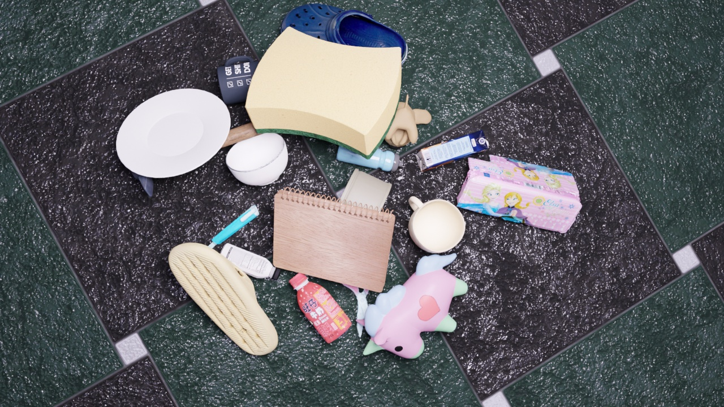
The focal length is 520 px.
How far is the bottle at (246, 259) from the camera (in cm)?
97.7
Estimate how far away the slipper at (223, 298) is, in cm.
94.6
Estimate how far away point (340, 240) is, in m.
0.908
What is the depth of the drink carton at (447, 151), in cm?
101.7
